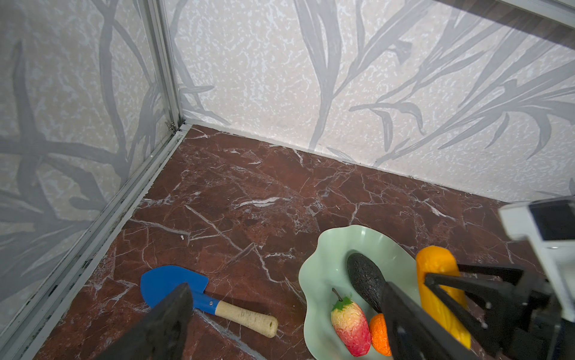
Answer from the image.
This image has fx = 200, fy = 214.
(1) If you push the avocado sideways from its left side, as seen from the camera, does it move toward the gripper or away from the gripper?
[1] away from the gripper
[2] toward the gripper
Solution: 1
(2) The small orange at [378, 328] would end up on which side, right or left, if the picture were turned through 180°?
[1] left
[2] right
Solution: 1
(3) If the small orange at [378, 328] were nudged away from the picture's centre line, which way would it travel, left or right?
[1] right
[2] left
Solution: 1
